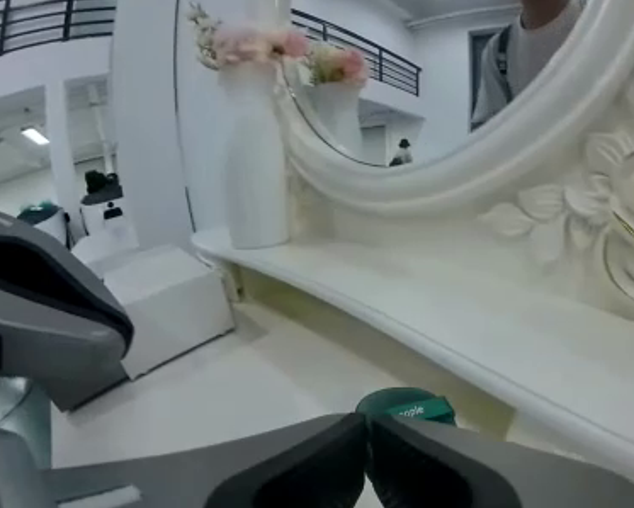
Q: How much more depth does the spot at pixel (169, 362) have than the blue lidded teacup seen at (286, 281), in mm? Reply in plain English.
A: I don't see any blue lidded teacup in this image.
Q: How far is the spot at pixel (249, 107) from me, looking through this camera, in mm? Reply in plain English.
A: Its depth is about 317 mm.
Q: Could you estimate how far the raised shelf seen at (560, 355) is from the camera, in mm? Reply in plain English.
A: It's roughly 100 mm from the lens.
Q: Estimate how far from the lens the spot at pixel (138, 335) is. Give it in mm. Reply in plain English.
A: I'd estimate 257 mm.
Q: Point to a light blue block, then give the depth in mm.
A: No light blue block in view, so I can't say.
